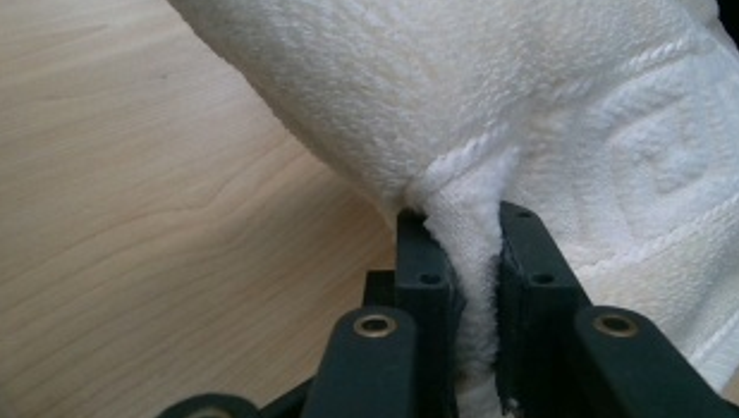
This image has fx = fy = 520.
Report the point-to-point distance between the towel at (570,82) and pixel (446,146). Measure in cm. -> About 3.8 centimetres.
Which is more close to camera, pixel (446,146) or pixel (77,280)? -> Pixel (446,146).
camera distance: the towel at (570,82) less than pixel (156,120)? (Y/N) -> Y.
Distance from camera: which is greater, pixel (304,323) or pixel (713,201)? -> Pixel (304,323).
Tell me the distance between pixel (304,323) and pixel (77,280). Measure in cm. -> About 9.2 centimetres.
